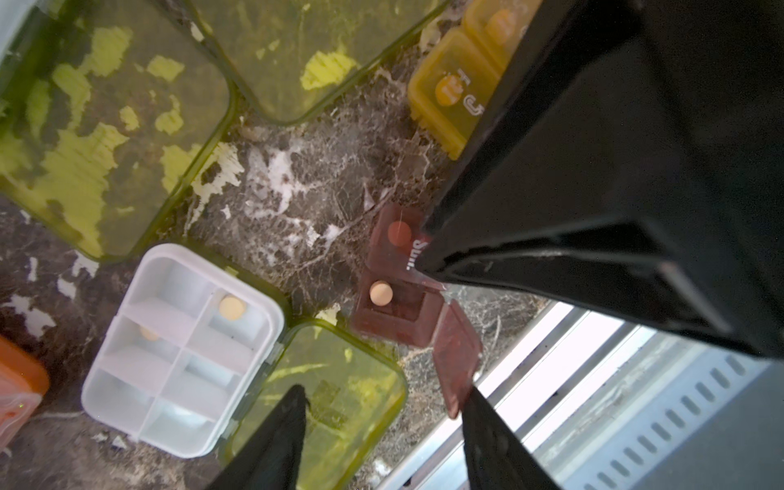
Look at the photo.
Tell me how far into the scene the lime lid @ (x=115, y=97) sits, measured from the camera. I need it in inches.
5
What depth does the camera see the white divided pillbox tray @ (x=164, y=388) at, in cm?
12
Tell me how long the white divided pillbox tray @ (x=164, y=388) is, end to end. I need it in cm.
9
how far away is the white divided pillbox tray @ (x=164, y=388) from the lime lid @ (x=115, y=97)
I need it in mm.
122
